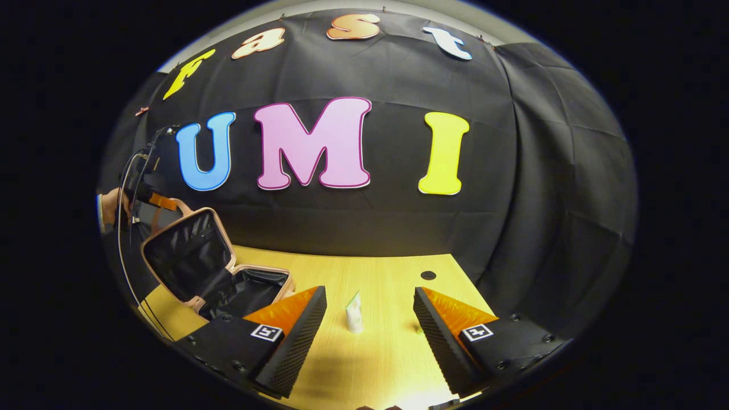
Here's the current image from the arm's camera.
* **camera depth of the point at 249,156:** 47.4 cm
* **lens-to-point at 448,260 distance:** 67.0 cm
* **the point at 390,116 z distance from camera:** 47.2 cm
* **camera depth of the point at 414,155:** 52.4 cm
